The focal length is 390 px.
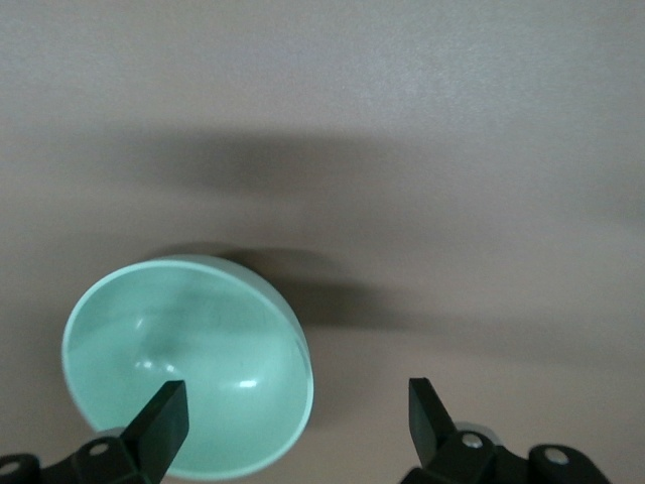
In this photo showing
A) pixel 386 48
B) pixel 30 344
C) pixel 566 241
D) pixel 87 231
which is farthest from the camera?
pixel 30 344

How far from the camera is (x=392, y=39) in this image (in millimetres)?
193

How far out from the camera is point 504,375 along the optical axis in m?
0.25

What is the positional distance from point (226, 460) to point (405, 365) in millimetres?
122

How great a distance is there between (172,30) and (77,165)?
0.10 metres

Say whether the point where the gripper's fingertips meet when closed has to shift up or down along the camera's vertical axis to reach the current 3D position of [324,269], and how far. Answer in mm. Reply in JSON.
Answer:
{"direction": "up", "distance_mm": 44}

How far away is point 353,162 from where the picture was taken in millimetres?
213

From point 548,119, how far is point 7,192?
312 millimetres

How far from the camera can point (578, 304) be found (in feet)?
0.75

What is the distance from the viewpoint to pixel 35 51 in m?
0.21

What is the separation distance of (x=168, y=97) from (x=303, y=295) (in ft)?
0.45

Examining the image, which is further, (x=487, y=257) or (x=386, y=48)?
(x=487, y=257)

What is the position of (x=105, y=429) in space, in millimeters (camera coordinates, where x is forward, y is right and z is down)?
(223, -127, 107)

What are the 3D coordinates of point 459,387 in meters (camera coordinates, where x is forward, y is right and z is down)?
(0.252, 0.087, 0.094)

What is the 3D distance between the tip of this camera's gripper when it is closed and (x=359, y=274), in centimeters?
8.7

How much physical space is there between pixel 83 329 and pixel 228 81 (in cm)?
15.6

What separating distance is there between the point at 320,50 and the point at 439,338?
17.9 cm

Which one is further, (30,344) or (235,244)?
(30,344)

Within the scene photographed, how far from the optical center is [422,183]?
21.3cm

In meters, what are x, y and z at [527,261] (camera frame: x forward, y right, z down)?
(0.222, 0.116, 0.010)

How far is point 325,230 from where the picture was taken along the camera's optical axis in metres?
0.23

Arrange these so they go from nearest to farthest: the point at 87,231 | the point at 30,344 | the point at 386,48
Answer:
the point at 386,48 < the point at 87,231 < the point at 30,344

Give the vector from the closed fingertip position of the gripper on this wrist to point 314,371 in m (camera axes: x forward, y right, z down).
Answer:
(0.094, 0.004, 0.025)

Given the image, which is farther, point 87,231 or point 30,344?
point 30,344

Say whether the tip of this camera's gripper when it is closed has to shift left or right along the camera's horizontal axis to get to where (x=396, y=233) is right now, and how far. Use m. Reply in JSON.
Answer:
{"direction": "right", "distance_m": 0.052}

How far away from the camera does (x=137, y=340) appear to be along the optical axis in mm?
245

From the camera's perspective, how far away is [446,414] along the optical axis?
12.1 cm
